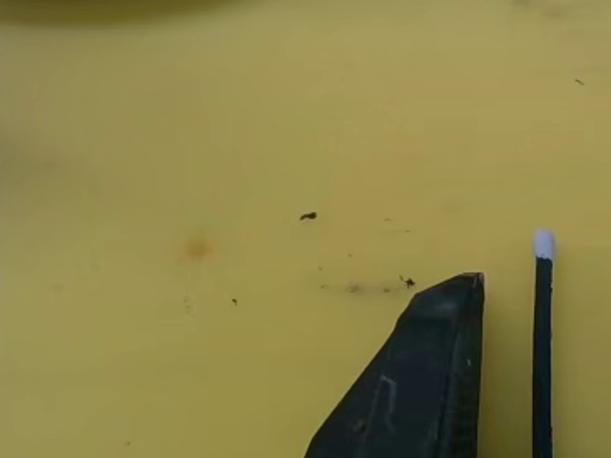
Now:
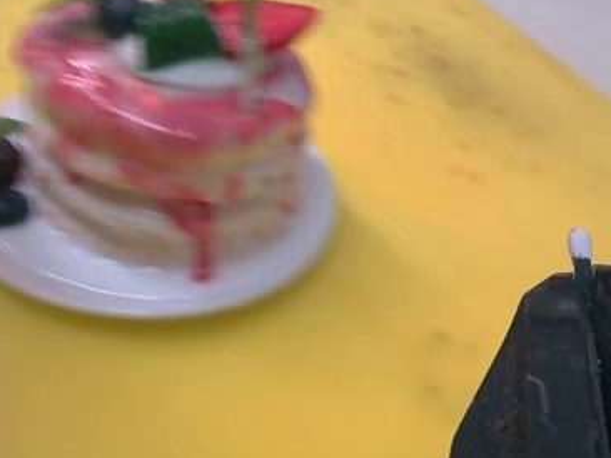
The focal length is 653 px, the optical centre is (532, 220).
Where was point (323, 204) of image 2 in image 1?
out of view
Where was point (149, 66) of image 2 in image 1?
out of view
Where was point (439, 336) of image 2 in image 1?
out of view
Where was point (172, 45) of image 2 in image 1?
out of view
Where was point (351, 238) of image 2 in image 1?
out of view
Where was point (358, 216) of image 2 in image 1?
out of view
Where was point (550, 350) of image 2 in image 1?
on the gripper
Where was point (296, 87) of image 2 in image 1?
out of view
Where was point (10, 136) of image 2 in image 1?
out of view
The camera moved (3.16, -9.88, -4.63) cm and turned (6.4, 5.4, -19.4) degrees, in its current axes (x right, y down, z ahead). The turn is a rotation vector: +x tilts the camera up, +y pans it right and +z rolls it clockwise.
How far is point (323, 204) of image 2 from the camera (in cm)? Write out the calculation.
Same point in image 1: out of view, so can't triangulate
Depth by eye ≈ 25.0 cm
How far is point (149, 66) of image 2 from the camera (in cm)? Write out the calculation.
Same point in image 1: out of view, so can't triangulate
Depth by eye ≈ 17.9 cm
